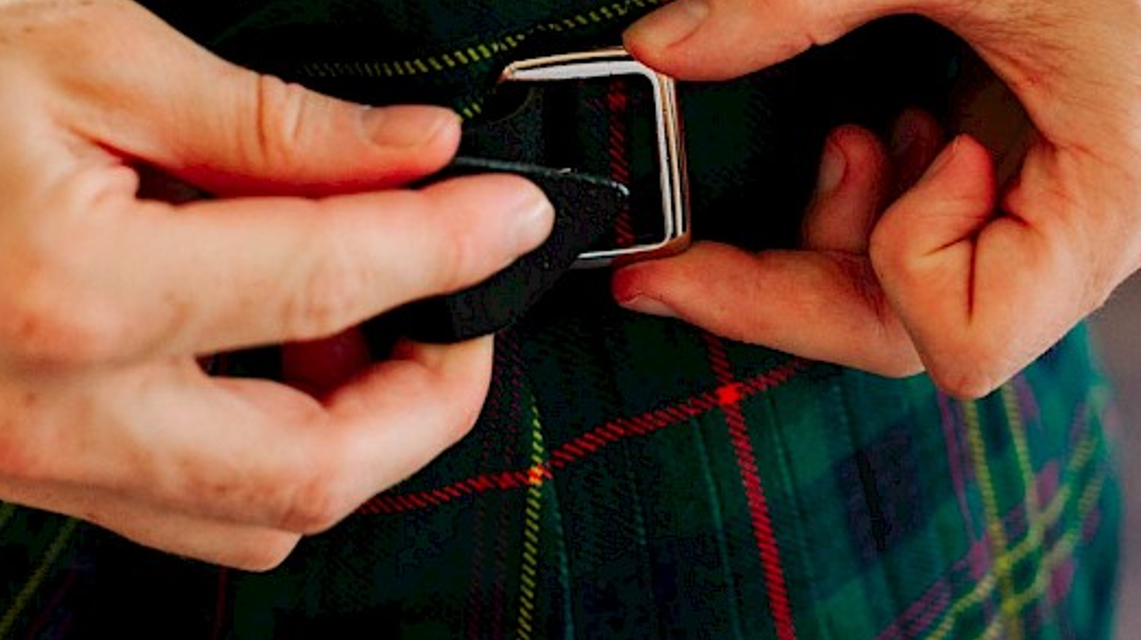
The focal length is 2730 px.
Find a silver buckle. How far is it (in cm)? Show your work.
Position in the image: (661, 143)
Endpoints: (584, 53), (680, 252)
Size in the image = sqrt((680 - 584)^2 + (252 - 53)^2) = 221 px
Real size ≈ 4.5 cm
Depth = focal length * real size / size in the image = 2730 * 4.5 / 221 = 55.6 cm
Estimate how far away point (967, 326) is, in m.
0.551
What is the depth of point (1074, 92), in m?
0.545
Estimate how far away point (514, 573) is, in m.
0.576
